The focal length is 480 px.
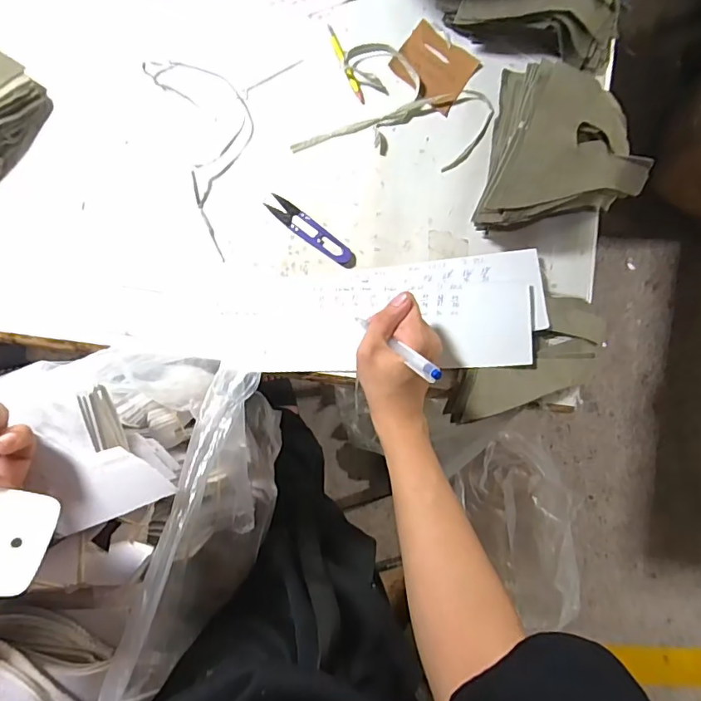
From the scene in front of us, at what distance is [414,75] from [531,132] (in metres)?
0.15

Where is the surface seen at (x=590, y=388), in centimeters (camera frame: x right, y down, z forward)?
(73.9, 11.6, 149.1)

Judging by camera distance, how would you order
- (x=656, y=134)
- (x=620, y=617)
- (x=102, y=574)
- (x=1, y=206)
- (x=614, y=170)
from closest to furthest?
(x=102, y=574), (x=1, y=206), (x=614, y=170), (x=620, y=617), (x=656, y=134)

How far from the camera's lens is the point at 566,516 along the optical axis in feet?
4.10

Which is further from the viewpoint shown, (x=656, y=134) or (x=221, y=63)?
(x=656, y=134)

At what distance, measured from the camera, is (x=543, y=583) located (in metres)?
1.32

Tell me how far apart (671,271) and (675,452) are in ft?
1.94

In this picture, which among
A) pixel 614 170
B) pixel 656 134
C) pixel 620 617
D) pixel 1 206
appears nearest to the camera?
pixel 1 206

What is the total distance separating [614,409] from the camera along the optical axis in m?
1.50

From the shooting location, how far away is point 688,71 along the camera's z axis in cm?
160.5

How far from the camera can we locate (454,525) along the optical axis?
1.338ft

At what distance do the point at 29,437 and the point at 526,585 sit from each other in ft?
4.57

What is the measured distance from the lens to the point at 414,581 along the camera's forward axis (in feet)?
1.32

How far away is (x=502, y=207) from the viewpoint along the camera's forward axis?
0.49m

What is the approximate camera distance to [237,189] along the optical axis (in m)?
0.49

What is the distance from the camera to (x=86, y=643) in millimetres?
366

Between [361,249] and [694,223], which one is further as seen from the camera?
[694,223]

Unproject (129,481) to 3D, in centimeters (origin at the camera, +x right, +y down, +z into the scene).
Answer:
(-14.6, 8.7, 32.2)

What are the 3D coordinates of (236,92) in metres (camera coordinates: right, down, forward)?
(-0.117, -0.265, 0.498)

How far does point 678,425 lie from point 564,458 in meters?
0.44

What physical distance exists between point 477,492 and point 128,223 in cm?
114.2

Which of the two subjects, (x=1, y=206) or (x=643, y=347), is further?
(x=643, y=347)

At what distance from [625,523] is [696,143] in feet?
3.69
